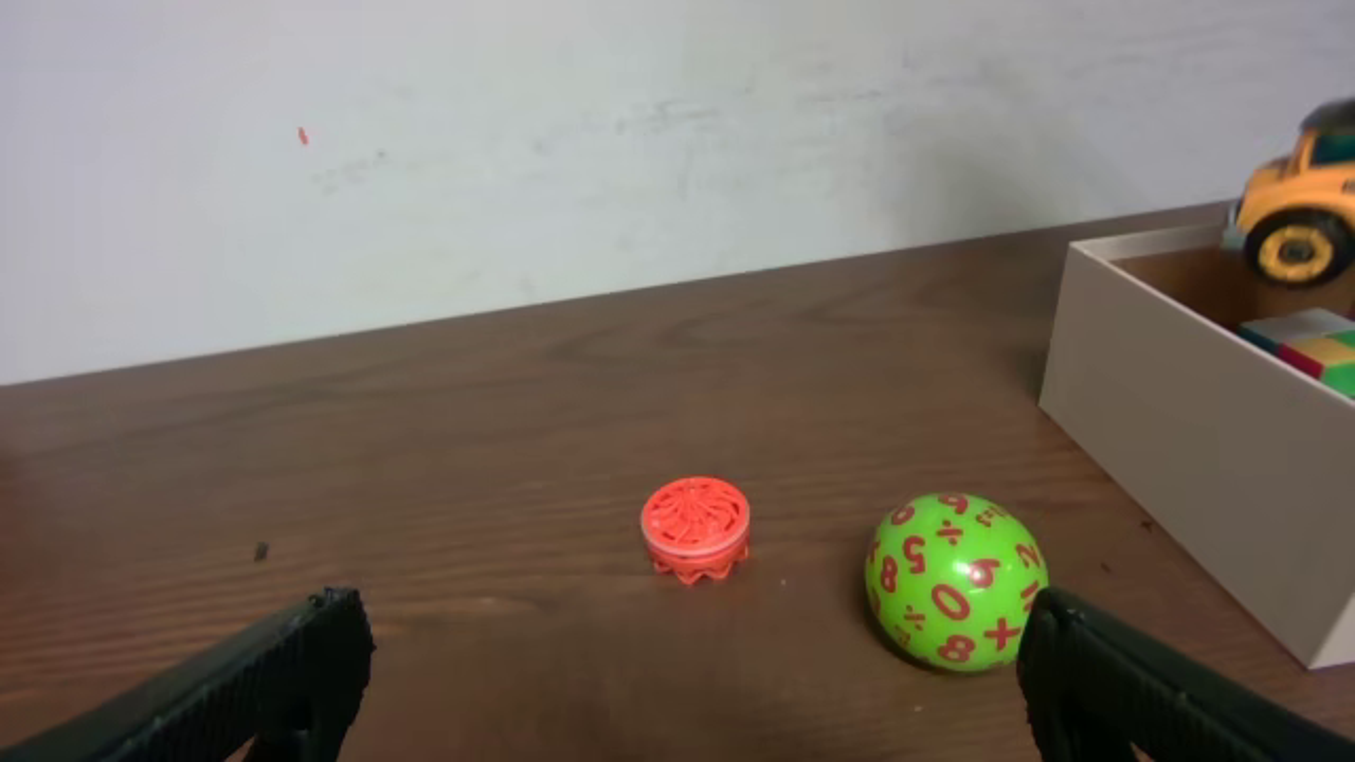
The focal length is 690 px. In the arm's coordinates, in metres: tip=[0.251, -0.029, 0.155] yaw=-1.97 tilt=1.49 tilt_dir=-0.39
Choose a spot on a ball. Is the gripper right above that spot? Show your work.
Ball: at (958, 572)
Where the gripper would land: below the image
Error right in the image ≈ 0.084 m
Error up in the image ≈ 0.104 m
Image right, in the arm's axes = (cos(yaw), sin(yaw)) = (cos(-1.97), sin(-1.97)) = (-0.389, -0.921)
Image up, in the arm's axes = (-sin(yaw), cos(yaw)) = (0.921, -0.389)
Move = error right × image right + error up × image up = 0.084 × (-0.389, -0.921) + 0.104 × (0.921, -0.389) = (0.063, -0.118) m
Goal = tip + move = (0.251, -0.029) + (0.063, -0.118) = (0.314, -0.147) m
Length of the move = √(0.063² + (-0.118)²) = 0.134 m
Lined up (within 0.02 m)? 0.134 ≥ 0.02, so no
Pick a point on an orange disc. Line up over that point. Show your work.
Orange disc: at (693, 517)
Where the gripper would land: below the image
Error right in the image ≈ -0.009 m
Error up in the image ≈ 0.179 m
Image right, in the arm's axes = (cos(yaw), sin(yaw)) = (cos(-1.97), sin(-1.97)) = (-0.389, -0.921)
Image up, in the arm's axes = (-sin(yaw), cos(yaw)) = (0.921, -0.389)
Move = error right × image right + error up × image up = -0.009 × (-0.389, -0.921) + 0.179 × (0.921, -0.389) = (0.168, -0.061) m
Goal = tip + move = (0.251, -0.029) + (0.168, -0.061) = (0.419, -0.090) m
Length of the move = √(0.168² + (-0.061)²) = 0.179 m
Lined up already (within 0.02 m)? 0.179 ≥ 0.02, so no
